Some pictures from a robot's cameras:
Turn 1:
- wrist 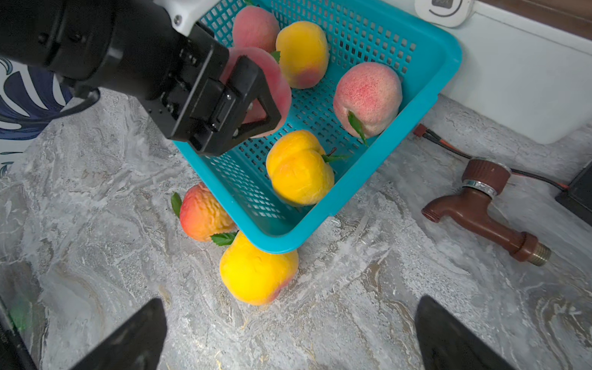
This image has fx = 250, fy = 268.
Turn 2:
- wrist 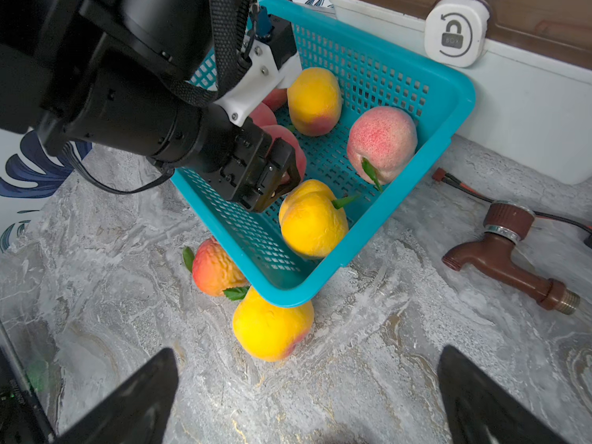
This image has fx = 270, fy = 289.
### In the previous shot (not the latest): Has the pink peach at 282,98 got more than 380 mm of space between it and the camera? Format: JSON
{"estimate": false}

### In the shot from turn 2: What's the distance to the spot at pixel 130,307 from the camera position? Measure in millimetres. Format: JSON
{"estimate_mm": 390}

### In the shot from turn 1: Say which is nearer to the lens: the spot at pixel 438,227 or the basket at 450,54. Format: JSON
{"estimate": "basket at 450,54"}

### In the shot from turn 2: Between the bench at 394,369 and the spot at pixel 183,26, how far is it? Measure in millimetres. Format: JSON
{"estimate_mm": 309}

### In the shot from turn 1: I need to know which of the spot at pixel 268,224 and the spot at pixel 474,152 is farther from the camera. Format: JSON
{"estimate": "spot at pixel 474,152"}

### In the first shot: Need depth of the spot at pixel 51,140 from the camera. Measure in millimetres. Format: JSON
{"estimate_mm": 468}

